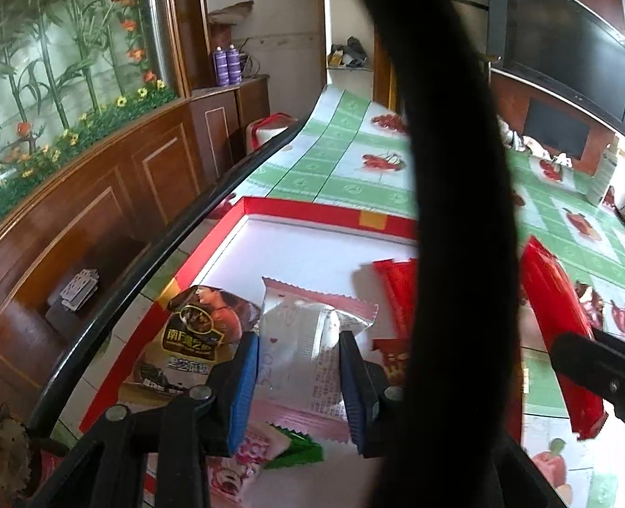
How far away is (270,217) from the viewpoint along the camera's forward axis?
0.953ft

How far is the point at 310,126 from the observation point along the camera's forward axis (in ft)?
1.683

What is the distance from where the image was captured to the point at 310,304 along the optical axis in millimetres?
120

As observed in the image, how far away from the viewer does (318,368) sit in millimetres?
105

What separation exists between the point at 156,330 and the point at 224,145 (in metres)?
1.334

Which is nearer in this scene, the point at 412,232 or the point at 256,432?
the point at 256,432

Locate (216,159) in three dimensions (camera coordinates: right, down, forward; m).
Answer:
(-0.479, -0.483, 1.333)

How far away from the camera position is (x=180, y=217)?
11.96 inches

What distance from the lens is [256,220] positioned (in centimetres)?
29.3

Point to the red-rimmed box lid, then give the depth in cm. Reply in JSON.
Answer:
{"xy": [325, 213], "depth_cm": 27.1}

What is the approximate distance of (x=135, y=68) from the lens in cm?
80.1

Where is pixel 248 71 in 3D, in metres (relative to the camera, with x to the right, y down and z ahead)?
(-0.365, -1.105, 1.423)

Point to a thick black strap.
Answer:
(450,195)

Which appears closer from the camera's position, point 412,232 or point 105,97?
point 412,232

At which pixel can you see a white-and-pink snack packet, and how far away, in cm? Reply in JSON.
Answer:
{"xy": [298, 357], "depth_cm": 10.6}

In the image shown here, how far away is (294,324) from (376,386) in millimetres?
45

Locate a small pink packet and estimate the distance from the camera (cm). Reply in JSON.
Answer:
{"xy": [240, 466], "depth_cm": 11.2}

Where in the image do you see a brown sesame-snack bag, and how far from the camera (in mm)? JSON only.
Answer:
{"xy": [194, 333], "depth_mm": 146}

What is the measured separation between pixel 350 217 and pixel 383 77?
50.85 inches

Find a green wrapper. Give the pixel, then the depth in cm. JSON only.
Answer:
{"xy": [295, 452], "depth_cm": 12.3}

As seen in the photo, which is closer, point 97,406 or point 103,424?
point 103,424

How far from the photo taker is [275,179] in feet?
1.215

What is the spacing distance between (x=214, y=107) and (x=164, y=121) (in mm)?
293
